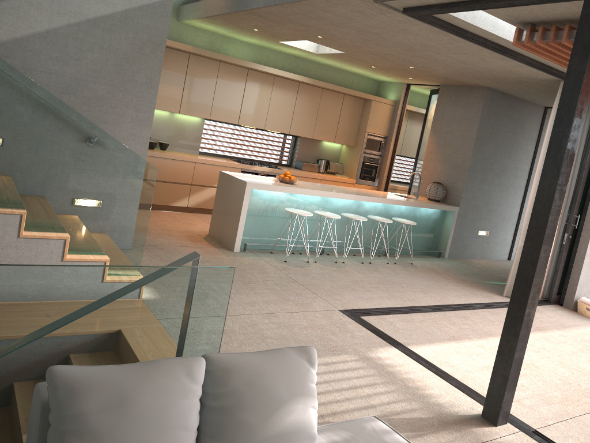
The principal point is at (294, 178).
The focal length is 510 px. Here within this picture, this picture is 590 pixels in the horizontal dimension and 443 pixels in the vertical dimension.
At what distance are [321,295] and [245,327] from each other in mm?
1387

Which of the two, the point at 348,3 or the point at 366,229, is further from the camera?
the point at 366,229

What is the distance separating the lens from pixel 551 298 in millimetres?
6998

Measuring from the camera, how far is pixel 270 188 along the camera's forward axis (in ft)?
21.3

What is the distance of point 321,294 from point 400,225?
3.13 m

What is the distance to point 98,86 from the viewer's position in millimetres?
5158

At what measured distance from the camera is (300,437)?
1790 millimetres

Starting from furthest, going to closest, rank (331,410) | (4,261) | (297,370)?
(4,261), (331,410), (297,370)

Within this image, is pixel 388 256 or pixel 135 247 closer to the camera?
pixel 135 247

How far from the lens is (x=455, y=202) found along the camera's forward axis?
869 centimetres

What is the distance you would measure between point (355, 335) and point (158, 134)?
203 inches

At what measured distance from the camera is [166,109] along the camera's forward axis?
789 cm

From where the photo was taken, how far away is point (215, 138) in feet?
29.6

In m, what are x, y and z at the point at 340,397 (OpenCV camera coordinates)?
(0.30, 1.44, 3.35)

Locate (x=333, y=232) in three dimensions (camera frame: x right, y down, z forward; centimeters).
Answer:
(57, 78, 743)

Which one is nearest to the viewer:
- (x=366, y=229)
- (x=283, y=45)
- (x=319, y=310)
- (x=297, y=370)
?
(x=297, y=370)

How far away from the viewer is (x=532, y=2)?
147 inches

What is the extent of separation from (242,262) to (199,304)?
3706mm

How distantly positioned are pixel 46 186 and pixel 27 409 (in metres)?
2.19

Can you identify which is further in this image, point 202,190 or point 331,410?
point 202,190

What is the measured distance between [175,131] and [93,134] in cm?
452

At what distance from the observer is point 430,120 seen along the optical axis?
9.90 meters

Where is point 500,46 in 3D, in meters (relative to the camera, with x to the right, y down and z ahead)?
(2.17, -1.40, 5.39)
